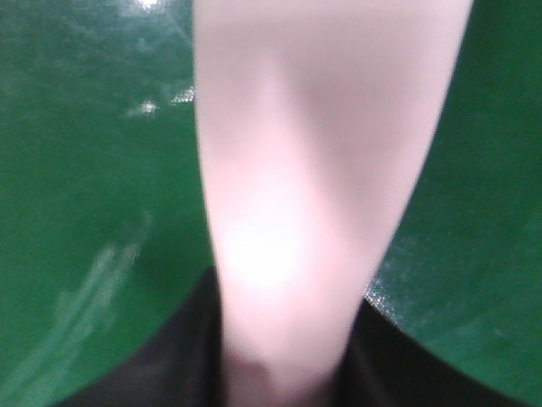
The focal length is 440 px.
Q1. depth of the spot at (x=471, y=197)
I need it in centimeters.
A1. 13.8

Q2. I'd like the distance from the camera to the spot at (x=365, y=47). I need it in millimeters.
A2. 72

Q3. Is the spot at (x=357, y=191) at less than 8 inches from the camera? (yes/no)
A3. yes

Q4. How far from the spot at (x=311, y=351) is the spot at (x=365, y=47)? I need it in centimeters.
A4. 5.6

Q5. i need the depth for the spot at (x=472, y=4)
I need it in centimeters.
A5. 11.3

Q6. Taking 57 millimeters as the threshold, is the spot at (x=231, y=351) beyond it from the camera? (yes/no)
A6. yes

